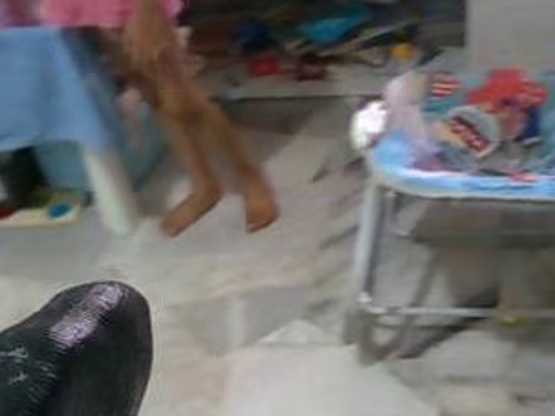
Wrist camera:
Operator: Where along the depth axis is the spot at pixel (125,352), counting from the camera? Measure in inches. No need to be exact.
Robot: ~3 inches
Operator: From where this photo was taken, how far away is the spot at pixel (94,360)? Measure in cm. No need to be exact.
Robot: ~8 centimeters
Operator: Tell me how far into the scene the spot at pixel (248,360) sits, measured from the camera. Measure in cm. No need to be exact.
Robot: ~113 centimeters
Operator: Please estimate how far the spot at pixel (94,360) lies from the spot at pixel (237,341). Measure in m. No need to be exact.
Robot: ~1.10 meters
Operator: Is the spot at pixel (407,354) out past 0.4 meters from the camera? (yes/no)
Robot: yes
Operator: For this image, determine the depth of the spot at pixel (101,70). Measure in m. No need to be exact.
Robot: ~1.29 meters
